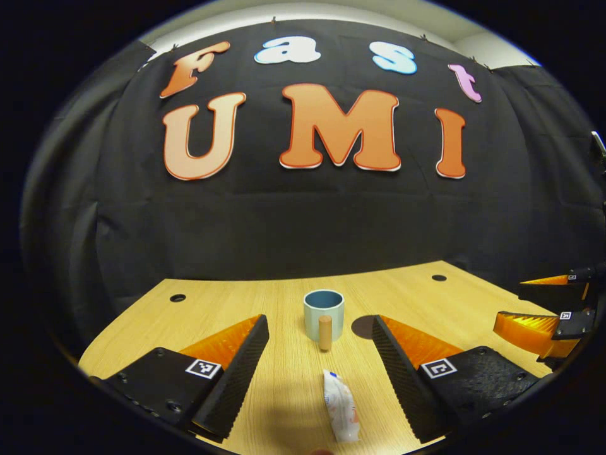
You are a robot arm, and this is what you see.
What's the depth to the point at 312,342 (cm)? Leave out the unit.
33.5
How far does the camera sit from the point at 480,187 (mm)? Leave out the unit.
627
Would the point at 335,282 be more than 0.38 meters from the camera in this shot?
Yes
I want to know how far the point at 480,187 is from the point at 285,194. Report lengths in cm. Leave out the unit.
85.1
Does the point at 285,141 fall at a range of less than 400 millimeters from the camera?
No
